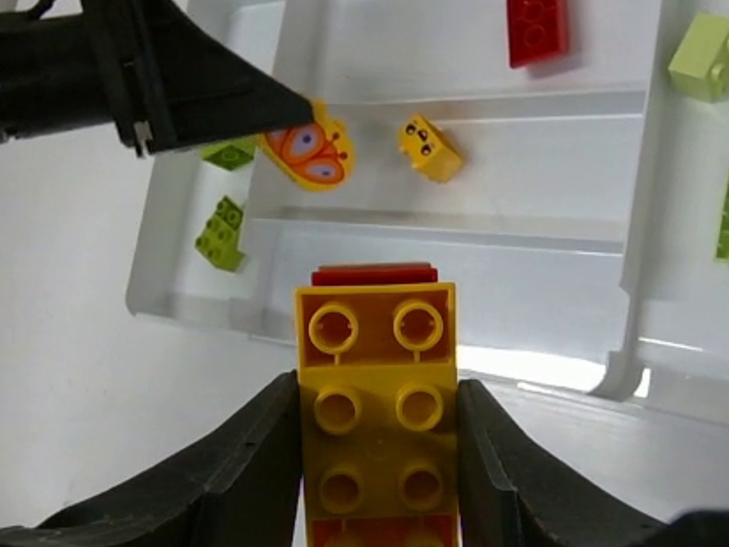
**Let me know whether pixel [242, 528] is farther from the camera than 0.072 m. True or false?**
true

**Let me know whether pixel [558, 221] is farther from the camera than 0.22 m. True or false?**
true

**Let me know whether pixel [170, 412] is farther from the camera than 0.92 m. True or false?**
false

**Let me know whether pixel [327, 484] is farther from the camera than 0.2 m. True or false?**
false

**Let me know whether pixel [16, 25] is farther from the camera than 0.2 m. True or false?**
true

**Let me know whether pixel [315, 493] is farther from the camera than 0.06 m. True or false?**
true

